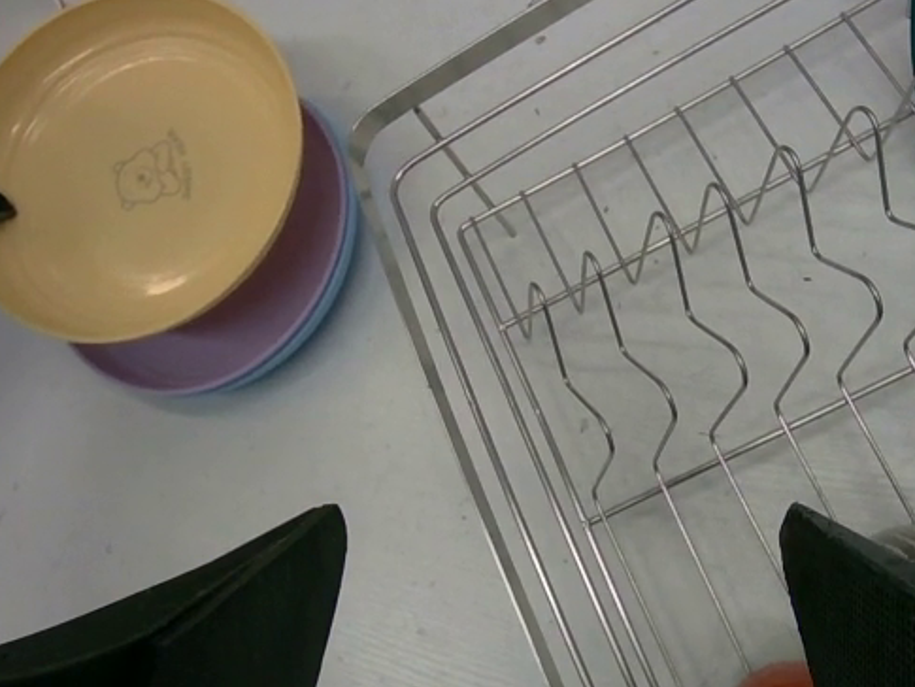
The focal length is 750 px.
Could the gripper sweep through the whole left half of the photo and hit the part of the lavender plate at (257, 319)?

Yes

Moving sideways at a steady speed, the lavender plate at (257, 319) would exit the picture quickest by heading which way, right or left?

Left

